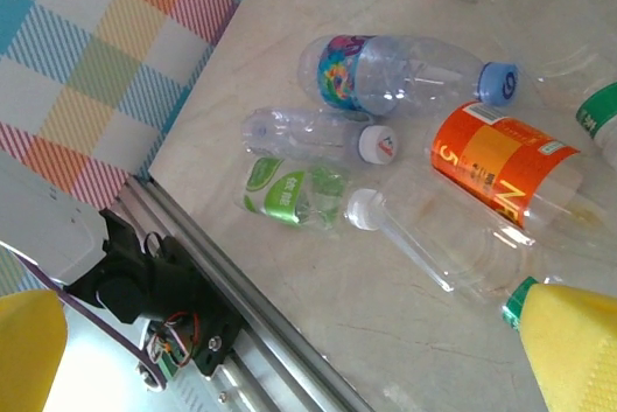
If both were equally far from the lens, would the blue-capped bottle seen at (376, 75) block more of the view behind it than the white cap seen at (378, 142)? yes
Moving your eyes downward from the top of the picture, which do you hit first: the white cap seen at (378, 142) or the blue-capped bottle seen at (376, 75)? the blue-capped bottle
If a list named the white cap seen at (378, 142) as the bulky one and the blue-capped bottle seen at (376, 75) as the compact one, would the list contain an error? yes
